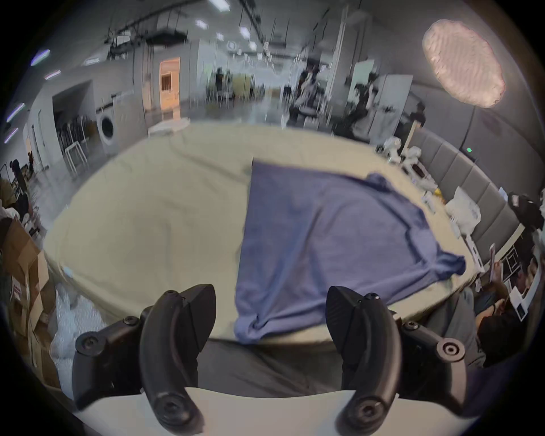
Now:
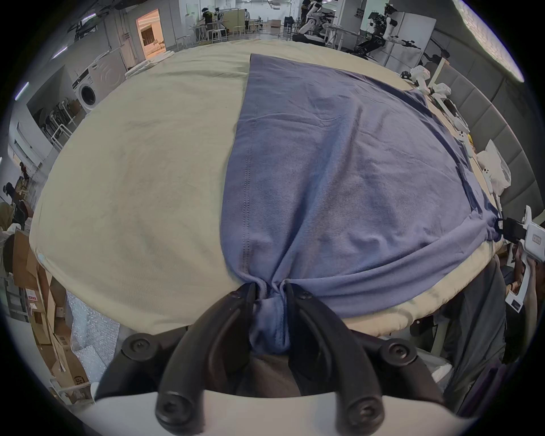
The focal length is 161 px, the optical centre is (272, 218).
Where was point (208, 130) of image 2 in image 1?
[229, 227]
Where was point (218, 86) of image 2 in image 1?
[232, 187]
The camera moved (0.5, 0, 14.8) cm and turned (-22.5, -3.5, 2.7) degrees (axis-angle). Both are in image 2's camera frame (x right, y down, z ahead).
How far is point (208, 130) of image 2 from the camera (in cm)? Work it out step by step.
In image 1: (229, 227)
Lens distortion: too large to triangulate
Depth ~ 16.1 cm
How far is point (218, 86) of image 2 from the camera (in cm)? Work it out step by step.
In image 1: (232, 187)
Lens distortion: too large to triangulate
Depth ~ 20.3 cm
